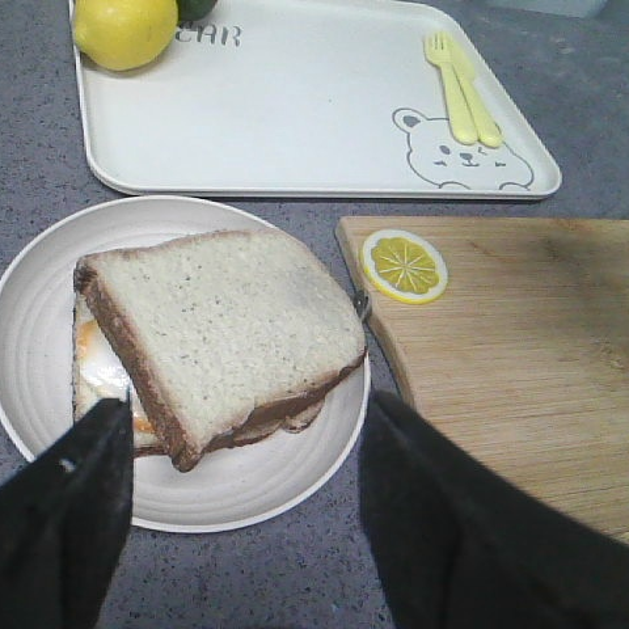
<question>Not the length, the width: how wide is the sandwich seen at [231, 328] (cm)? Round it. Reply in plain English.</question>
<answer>The physical width of the sandwich seen at [231, 328] comes out to 15 cm.</answer>
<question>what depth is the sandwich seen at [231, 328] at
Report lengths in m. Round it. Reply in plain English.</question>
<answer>The sandwich seen at [231, 328] lies at roughly 0.31 m from the camera.</answer>
